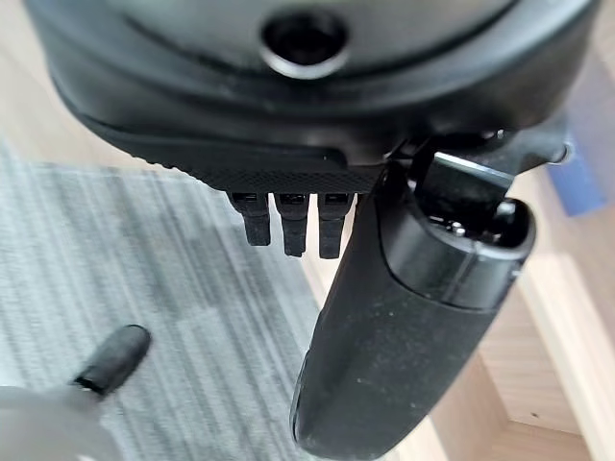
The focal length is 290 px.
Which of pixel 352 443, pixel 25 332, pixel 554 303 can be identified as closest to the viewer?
pixel 352 443

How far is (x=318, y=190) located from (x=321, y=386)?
0.182 ft

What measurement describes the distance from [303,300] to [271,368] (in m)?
0.152

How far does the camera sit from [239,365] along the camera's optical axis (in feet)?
1.848

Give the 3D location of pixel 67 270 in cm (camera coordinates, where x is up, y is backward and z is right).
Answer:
(-4.7, -48.8, -42.9)

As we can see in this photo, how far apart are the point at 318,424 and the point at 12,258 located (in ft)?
2.057

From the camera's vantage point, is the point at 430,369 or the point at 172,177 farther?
the point at 172,177

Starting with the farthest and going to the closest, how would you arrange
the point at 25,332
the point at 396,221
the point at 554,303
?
the point at 25,332 → the point at 554,303 → the point at 396,221

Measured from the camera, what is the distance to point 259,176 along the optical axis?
8.4 centimetres

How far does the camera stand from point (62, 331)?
0.464 meters

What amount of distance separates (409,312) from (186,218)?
2.005ft

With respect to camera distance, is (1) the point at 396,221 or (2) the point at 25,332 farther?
(2) the point at 25,332

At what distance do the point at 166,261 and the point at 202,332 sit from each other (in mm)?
151

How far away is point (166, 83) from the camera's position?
0.151ft

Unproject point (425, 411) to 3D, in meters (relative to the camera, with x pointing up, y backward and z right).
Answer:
(-0.040, -0.069, 0.024)

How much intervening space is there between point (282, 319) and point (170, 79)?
1.999 feet

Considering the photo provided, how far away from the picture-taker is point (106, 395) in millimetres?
455

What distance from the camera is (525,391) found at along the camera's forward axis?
0.621 m

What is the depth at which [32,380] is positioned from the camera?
43.2 cm

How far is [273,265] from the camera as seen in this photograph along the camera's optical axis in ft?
2.101

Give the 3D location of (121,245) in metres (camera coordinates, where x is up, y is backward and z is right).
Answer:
(-0.006, -0.531, -0.367)

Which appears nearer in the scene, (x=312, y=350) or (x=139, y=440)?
(x=312, y=350)

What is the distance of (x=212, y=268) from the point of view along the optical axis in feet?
1.923
